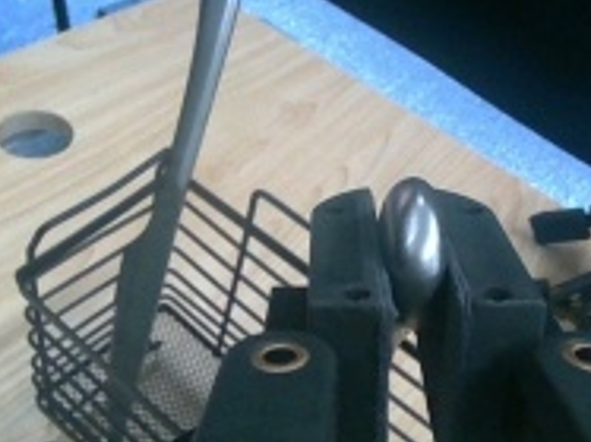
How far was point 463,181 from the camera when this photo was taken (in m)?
0.530

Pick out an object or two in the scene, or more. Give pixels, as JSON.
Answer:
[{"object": "utensil handle", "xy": [412, 241]}]

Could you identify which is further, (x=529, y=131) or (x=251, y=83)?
(x=529, y=131)

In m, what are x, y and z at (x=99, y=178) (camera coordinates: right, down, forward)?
(-0.128, -0.028, 0.458)

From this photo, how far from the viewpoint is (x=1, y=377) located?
1.153 feet

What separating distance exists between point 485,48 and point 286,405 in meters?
1.416

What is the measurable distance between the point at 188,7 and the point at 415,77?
105.4 cm

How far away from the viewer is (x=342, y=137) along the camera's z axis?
21.17 inches

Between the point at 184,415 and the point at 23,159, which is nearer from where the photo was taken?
the point at 184,415

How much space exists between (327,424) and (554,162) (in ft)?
4.916

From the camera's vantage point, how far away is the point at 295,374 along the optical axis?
6.9 centimetres

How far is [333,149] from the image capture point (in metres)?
0.526

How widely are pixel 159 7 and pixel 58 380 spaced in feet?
1.282

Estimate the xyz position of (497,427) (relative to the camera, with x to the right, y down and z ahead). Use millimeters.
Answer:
(24, 25, 80)

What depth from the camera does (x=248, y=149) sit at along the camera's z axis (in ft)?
1.666

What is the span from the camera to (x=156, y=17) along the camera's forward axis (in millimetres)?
601

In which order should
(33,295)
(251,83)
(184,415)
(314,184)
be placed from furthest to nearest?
(251,83)
(314,184)
(184,415)
(33,295)

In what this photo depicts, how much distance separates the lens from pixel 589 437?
0.059 metres
